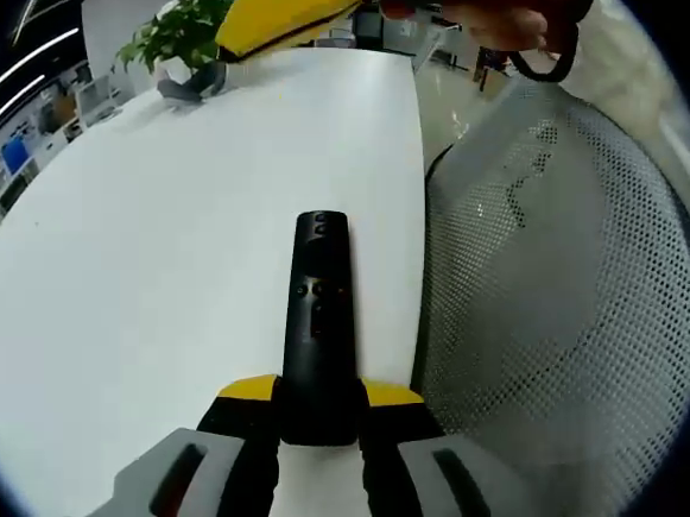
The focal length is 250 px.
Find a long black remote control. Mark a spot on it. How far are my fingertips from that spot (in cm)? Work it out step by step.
Where the fingertips would meet: pixel (317, 348), depth ≈ 12.4 cm
Long black remote control: pixel (318, 385), depth ≈ 10.6 cm
Forward = object depth - fingertip depth = 10.6 - 12.4 = -1.8 cm
Right of the fingertips ≈ 0.1 cm
Down from the fingertips ≈ 1.2 cm
Distance = √(forward² + right² + down²) = √((-1.8)² + 0.1² + 1.2²) = 2.2 cm
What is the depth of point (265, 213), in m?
0.205
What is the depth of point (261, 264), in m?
0.173
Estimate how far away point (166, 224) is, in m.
0.201
